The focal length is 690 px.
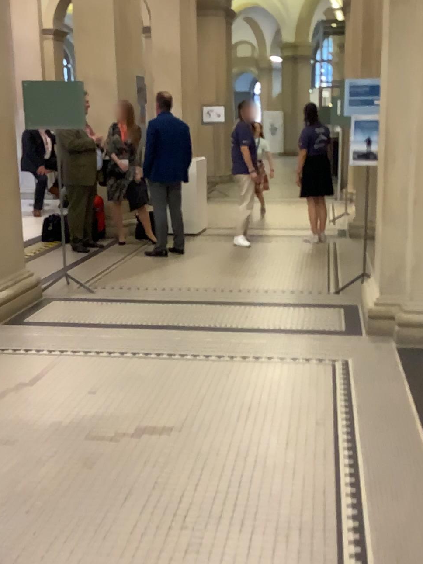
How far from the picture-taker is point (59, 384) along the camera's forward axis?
13.0 ft

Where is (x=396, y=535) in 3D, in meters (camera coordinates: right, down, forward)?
(0.66, 0.90, 2.50)

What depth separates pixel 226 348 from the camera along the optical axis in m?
4.57

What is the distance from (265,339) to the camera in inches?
187

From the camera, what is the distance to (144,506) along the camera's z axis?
274 centimetres

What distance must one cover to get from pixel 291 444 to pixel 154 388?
101cm

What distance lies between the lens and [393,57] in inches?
177

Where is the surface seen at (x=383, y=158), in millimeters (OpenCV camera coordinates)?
(1194, -854, 4733)

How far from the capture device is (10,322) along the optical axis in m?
4.99

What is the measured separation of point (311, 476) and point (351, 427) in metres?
0.53

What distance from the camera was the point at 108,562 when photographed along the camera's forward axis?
2.40m

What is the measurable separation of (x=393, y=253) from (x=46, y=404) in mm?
2504

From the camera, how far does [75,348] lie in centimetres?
457

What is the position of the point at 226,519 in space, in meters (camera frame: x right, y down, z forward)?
(0.06, 0.88, 2.62)

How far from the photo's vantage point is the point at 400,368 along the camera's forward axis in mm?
4111
